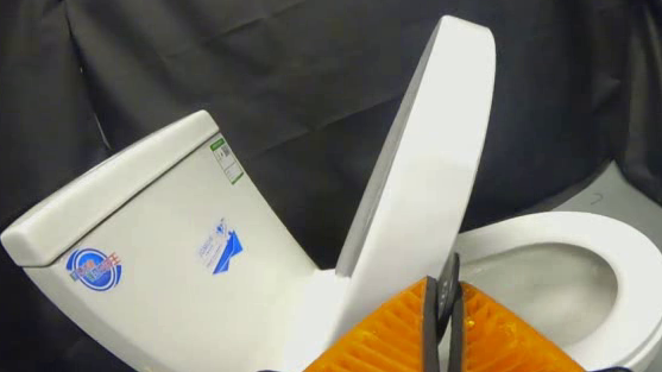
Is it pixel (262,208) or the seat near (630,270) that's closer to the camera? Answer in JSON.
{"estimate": "seat near (630,270)"}
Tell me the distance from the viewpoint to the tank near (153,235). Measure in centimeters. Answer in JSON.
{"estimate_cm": 34.1}
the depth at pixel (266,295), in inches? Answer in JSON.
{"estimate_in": 18.0}
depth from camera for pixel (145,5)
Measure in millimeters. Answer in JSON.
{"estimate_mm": 969}
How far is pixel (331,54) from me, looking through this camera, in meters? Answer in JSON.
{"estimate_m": 1.003}
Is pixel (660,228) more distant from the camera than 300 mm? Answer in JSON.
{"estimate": true}
